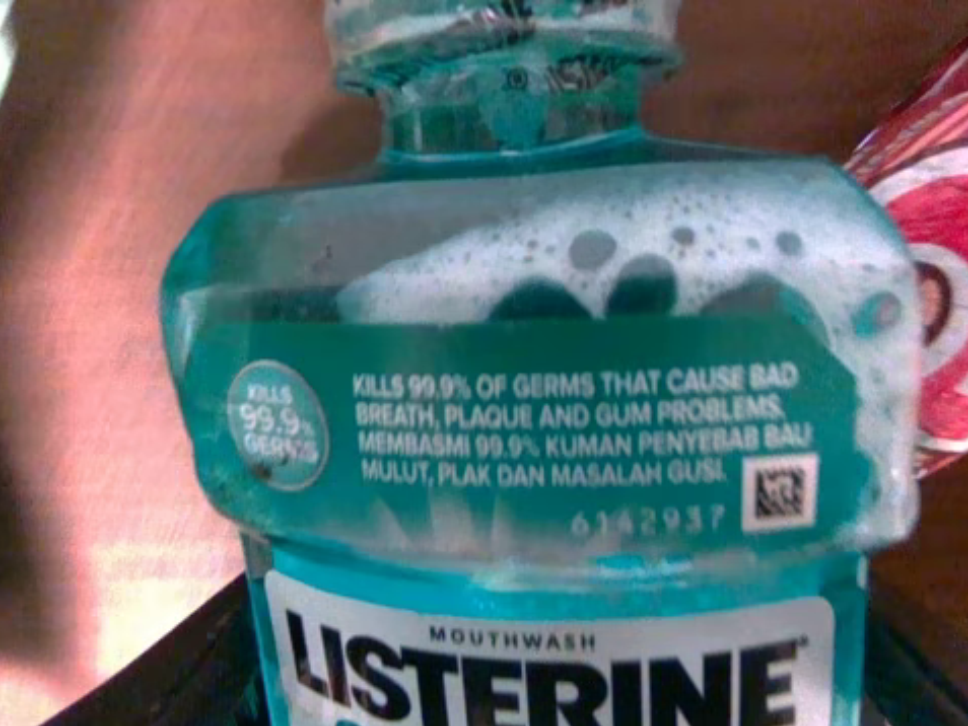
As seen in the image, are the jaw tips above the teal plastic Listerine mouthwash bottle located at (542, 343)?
No.
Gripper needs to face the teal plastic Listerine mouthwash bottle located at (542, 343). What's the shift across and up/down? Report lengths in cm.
Move 0.2 cm right and 5.2 cm up to align with the teal plastic Listerine mouthwash bottle located at (542, 343).
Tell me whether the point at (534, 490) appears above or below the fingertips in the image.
In the image, the point at (534, 490) is above the fingertips.
